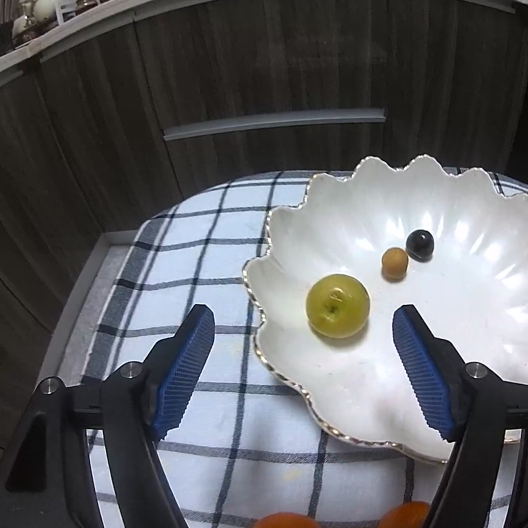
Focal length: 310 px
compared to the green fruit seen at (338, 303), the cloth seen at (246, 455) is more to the left in this shot.
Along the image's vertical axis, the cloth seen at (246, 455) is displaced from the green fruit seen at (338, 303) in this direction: down.
